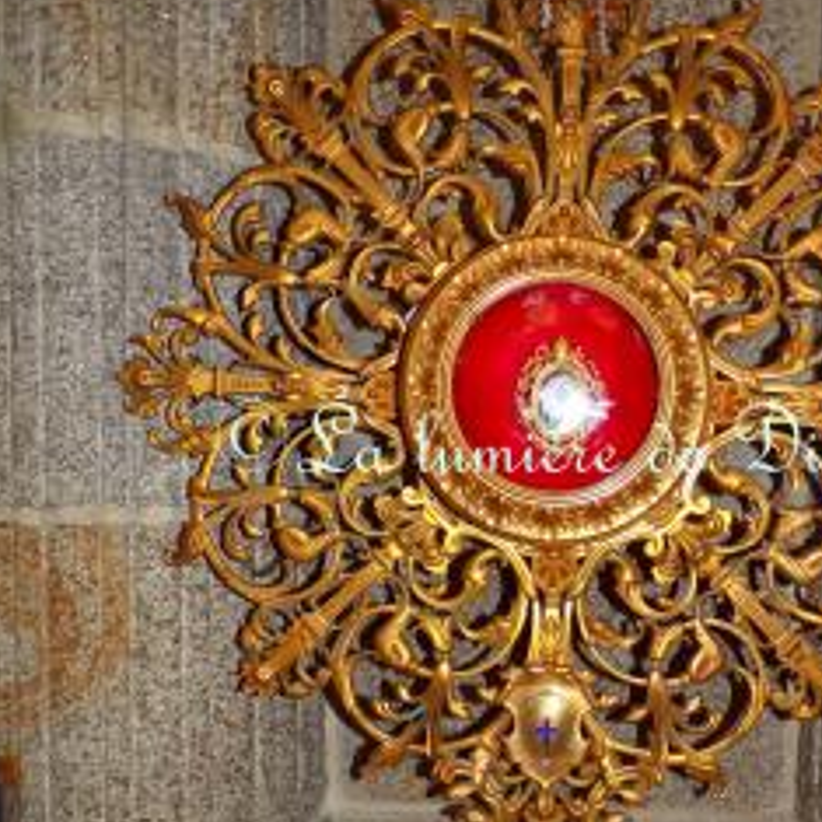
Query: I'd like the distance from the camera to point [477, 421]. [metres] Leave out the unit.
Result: 0.868
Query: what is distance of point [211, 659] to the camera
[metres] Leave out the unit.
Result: 0.968
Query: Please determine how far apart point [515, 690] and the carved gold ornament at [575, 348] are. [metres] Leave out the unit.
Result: 0.223
